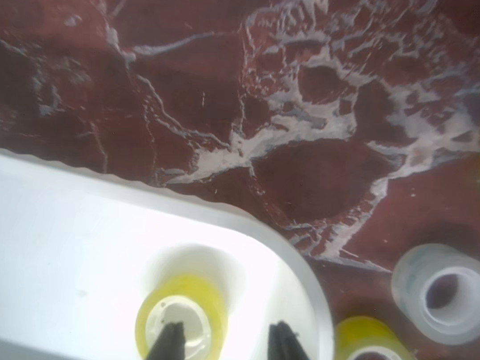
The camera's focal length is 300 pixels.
Query: In this picture, how far from the camera is the loose rolls seen at 445,293?
A: 5.7 cm
B: 10.1 cm
C: 31.3 cm
D: 17.8 cm
Result: D: 17.8 cm
Query: How far must the arm move sideways so the gripper is aligned with the loose rolls seen at 445,293?
A: 13.0 cm to the right
B: 13.0 cm to the left
Result: A: 13.0 cm to the right
